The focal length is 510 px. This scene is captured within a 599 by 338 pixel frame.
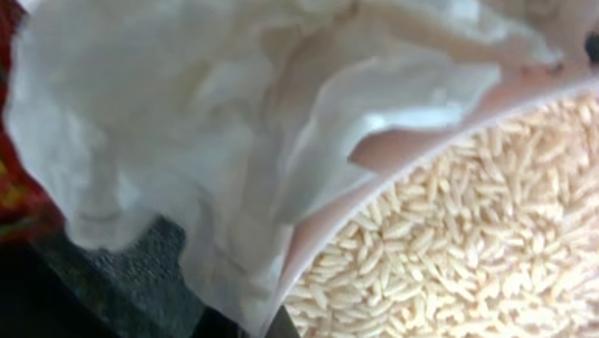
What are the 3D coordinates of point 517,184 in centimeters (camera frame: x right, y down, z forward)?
(5.0, 0.3, 12.3)

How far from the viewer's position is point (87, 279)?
4.39 inches

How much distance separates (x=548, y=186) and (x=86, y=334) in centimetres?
11.2

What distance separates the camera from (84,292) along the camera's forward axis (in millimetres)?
112

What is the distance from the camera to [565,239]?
0.128 meters

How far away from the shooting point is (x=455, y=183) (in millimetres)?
122

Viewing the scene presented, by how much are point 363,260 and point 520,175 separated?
4.1 centimetres

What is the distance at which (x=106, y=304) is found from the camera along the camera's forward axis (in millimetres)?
115

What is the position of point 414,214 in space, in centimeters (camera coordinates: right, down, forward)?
(2.7, 1.0, 12.2)

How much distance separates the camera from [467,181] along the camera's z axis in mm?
122

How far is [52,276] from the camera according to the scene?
4.26 inches

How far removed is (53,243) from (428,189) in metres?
0.086

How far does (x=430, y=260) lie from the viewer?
125 millimetres

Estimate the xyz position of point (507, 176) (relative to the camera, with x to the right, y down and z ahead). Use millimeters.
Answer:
(48, 2, 122)

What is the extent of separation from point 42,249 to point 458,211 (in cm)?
9.5

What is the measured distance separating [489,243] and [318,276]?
1.65 inches

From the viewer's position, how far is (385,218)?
0.396ft

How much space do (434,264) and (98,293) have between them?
7.9cm
